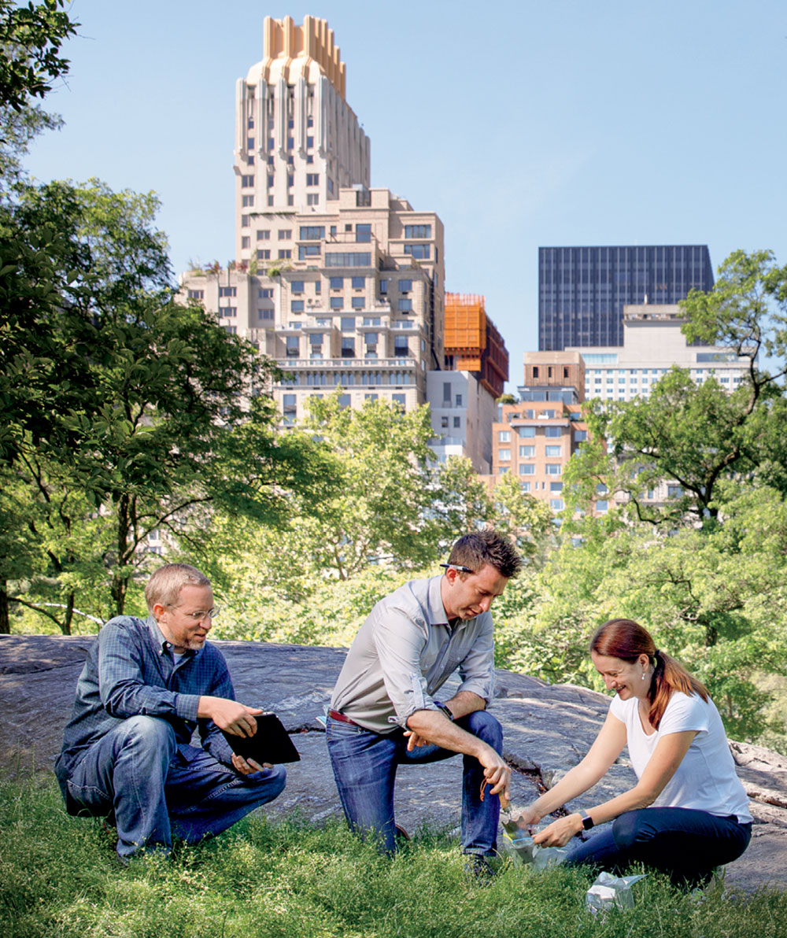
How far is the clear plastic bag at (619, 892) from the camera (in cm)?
378.7
